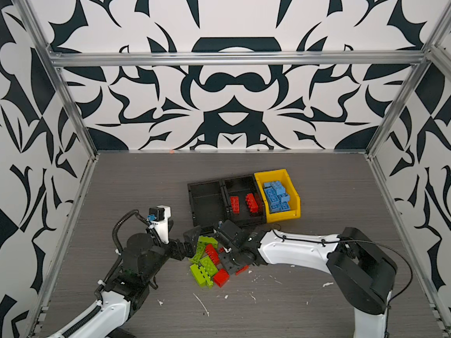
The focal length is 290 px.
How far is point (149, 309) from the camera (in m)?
0.849
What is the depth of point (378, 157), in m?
1.283
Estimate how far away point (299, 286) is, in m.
0.882
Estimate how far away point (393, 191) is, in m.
1.170
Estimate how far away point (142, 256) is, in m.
0.631
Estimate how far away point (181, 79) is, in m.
1.033
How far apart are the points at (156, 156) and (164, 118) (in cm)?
17.1
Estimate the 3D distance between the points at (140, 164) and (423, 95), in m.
1.087
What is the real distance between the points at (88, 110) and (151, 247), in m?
0.733
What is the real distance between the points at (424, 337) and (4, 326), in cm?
111.6
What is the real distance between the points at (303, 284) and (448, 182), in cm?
52.2
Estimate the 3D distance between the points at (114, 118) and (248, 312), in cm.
85.4
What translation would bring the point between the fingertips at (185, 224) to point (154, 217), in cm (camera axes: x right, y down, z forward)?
-6.0, -3.5, -12.1
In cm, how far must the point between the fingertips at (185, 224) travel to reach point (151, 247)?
20.1
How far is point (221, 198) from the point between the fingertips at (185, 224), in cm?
20.9
